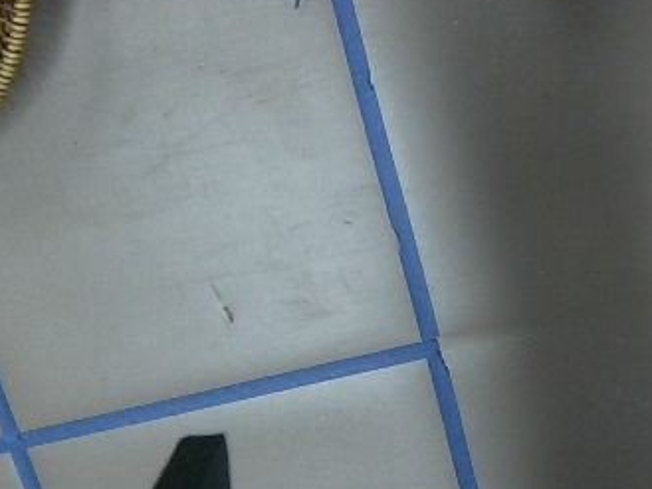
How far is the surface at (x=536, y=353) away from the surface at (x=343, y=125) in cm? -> Around 15.6 cm.
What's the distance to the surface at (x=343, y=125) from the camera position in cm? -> Around 45.4 cm.
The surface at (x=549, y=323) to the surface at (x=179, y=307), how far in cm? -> Around 19.3 cm.
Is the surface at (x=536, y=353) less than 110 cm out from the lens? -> Yes.
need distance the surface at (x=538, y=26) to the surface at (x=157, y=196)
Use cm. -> Around 20.9 cm.
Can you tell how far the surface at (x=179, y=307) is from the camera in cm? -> Around 49.4 cm.
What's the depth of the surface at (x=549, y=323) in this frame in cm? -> Around 47.4 cm.
